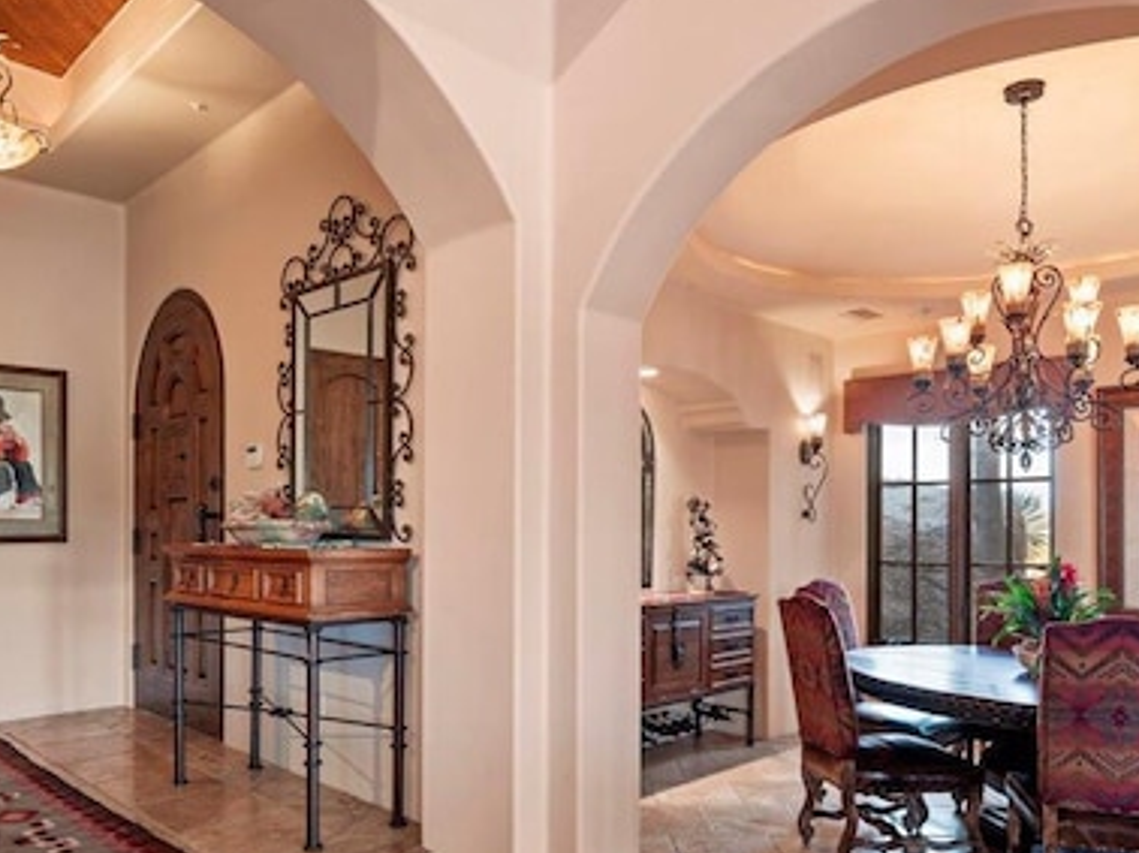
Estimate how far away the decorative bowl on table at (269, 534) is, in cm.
324.6
